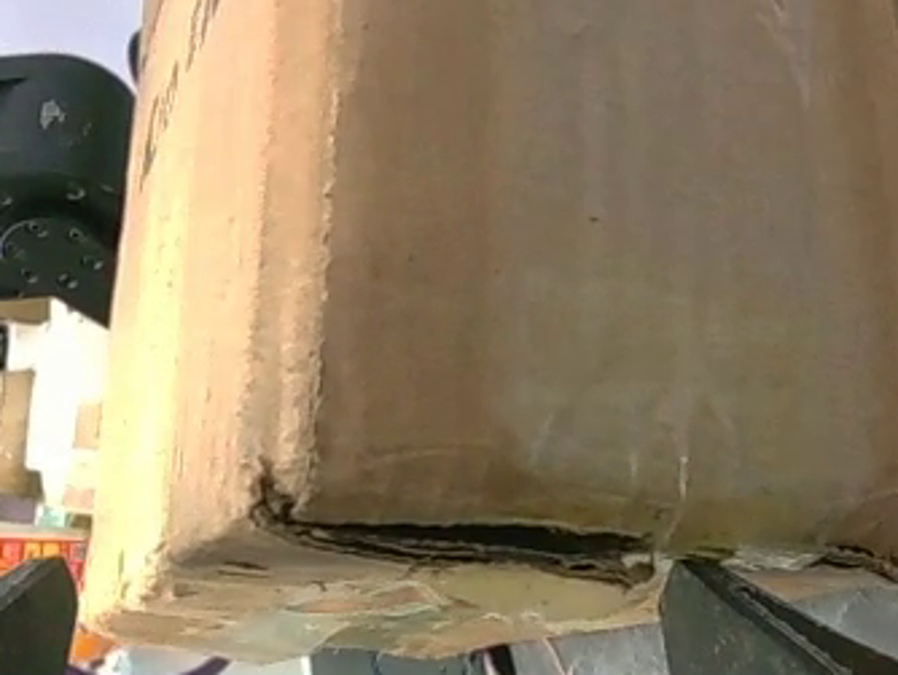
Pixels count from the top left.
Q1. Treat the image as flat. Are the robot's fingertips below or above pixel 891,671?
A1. Above

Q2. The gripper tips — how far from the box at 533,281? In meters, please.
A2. Roughly 0.051 meters

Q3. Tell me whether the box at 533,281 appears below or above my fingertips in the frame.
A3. Above

